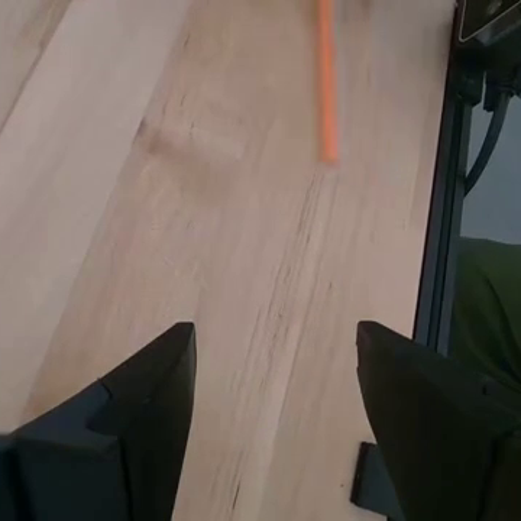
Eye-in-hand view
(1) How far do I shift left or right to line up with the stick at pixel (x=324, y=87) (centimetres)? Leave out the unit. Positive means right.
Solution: 3.5
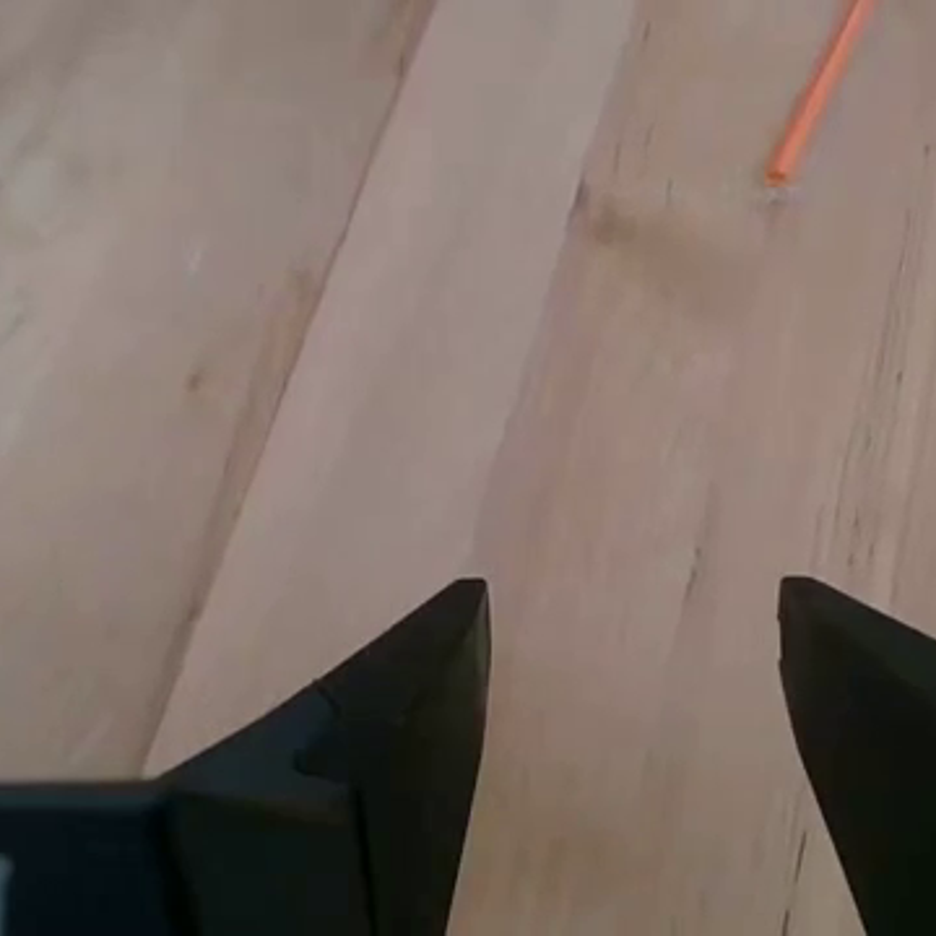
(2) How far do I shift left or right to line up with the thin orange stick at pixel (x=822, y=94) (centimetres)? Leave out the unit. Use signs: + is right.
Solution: 5.7
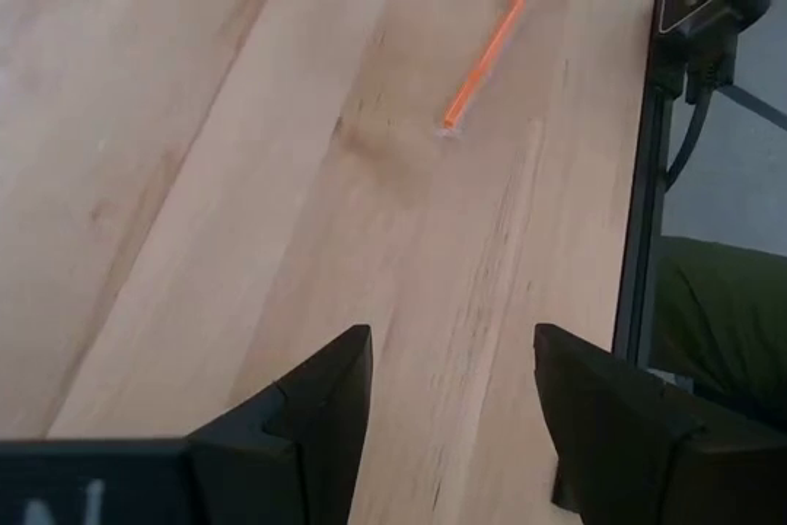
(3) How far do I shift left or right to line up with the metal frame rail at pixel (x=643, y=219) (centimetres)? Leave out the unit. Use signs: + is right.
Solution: 11.0
